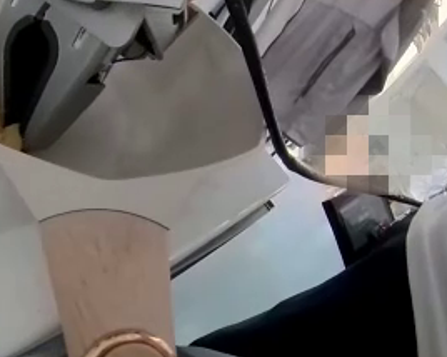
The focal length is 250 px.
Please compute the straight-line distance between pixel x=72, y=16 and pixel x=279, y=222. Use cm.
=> 182.7 centimetres
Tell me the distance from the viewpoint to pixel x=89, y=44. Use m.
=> 0.112 metres
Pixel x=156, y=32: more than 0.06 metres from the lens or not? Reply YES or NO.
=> YES
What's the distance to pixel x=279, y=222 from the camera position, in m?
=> 1.830 metres
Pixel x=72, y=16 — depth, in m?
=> 0.106 metres
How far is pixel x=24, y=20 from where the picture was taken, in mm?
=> 108 millimetres
